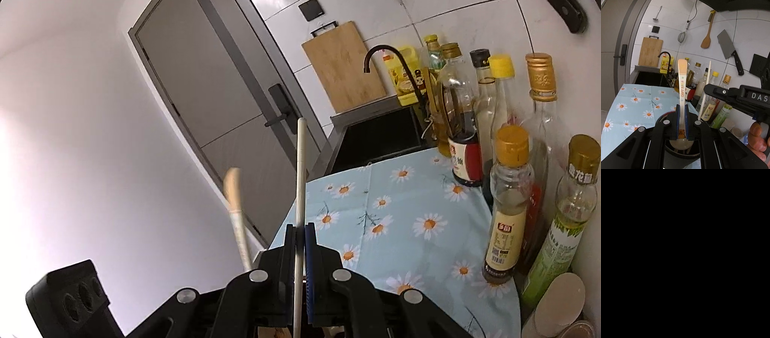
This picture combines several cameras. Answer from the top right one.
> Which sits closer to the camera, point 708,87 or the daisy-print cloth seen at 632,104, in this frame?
Should be point 708,87.
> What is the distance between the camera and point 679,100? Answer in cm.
51.0 cm.
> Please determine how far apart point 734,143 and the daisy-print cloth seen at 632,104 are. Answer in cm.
Around 42.7 cm, point to point.
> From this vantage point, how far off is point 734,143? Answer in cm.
4.5 cm.
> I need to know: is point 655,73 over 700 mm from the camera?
yes
